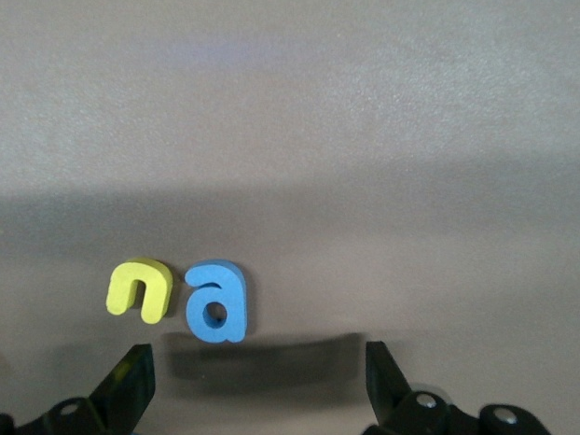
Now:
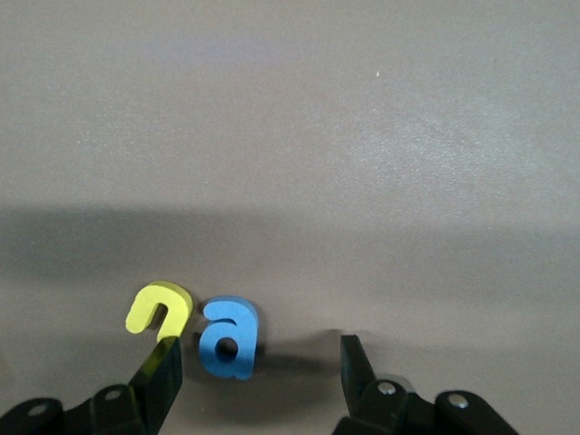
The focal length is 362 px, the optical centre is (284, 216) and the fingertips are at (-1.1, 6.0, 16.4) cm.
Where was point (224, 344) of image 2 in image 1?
[212, 309]
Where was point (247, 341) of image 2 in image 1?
[235, 302]
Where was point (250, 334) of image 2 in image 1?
[237, 295]
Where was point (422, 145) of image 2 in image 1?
[397, 67]
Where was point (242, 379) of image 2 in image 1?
[236, 342]
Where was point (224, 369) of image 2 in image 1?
[215, 334]
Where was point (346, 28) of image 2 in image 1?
out of view
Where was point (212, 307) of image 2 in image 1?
[193, 273]
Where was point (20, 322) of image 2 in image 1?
[7, 312]
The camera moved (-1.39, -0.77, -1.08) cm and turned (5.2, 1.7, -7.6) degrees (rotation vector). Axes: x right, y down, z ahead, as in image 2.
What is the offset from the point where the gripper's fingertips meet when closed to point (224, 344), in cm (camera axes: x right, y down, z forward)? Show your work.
Match in image 1: (212, 309)
Lens distortion: small
With the camera's turn undone = (212, 309) rotated by (-5.2, -1.7, 7.6) degrees = (184, 334)
Shift in x = 184 − 224 = -40 px
Pixels from centre = 184 − 284 = -100 px
Depth = (focal length × move right − pixels from centre × move ahead) / shift = (362 × (-1.39) − (-100) × (-1.08)) / (-40) = (-503.18 − 108) / (-40) = -611.18 / (-40) = 15.3 cm
Right of the camera = (x − centre x) × depth / focal length = (224 − 284) × 15.3 / 362 = -2.5 cm
Down from the camera = (y − centre y) × depth / focal length = (344 − 216) × 15.3 / 362 = 5.4 cm
Offset = (right, down, depth) − fingertips = (-2.5, 5.4, 15.3) − (-1.1, 6.0, 16.4) = (-1.4, -0.6, -1.1) cm
If I closed now, would that point be between the fingertips? yes
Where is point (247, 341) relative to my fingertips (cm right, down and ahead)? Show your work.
Match in image 1: (235, 302)
Lens distortion: small
With the camera's turn undone = (235, 302) rotated by (-5.2, -1.7, 7.6) degrees = (209, 330)
Shift in x = 209 − 247 = -38 px
Pixels from centre = 209 − 284 = -75 px
Depth = (focal length × move right − pixels from centre × move ahead) / shift = (362 × (-1.39) − (-75) × (-1.08)) / (-38) = (-503.18 − 81) / (-38) = -584.18 / (-38) = 15.4 cm
Right of the camera = (x − centre x) × depth / focal length = (247 − 284) × 15.4 / 362 = -1.6 cm
Down from the camera = (y − centre y) × depth / focal length = (341 − 216) × 15.4 / 362 = 5.3 cm
Offset = (right, down, depth) − fingertips = (-1.6, 5.3, 15.4) − (-1.1, 6.0, 16.4) = (-0.5, -0.7, -1.0) cm
If I closed now, would that point be between the fingertips? yes
